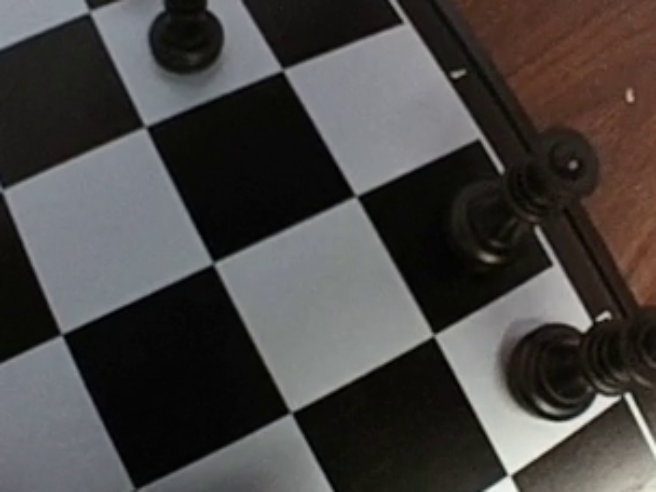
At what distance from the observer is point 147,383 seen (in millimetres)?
128

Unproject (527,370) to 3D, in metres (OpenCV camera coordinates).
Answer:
(0.038, 0.024, 0.135)

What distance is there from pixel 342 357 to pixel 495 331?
0.032 meters

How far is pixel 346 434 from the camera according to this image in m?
0.131

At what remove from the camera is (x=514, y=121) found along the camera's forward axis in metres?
0.157

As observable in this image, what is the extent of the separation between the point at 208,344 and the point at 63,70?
0.214 ft

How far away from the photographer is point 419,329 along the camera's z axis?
0.140 m

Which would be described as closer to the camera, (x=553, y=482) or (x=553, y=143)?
(x=553, y=143)

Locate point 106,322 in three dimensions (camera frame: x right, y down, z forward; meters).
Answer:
(-0.041, 0.014, 0.129)

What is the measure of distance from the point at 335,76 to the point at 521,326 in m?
0.065

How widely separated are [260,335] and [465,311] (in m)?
0.041

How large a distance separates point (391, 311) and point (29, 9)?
10.1 cm

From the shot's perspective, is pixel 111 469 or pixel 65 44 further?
pixel 65 44

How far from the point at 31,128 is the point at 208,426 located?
0.226 ft

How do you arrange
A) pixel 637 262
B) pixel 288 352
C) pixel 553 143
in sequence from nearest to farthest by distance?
1. pixel 553 143
2. pixel 288 352
3. pixel 637 262

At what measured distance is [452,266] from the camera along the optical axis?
5.69 inches

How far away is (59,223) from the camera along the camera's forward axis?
5.23 inches

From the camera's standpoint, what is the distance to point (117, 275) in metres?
0.132

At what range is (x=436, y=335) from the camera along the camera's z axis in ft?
0.459

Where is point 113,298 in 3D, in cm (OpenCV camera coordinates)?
(-4.0, 1.0, 13.1)

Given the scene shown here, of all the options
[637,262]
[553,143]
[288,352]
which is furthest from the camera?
[637,262]

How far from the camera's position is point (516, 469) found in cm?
13.5

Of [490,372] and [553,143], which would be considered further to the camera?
[490,372]
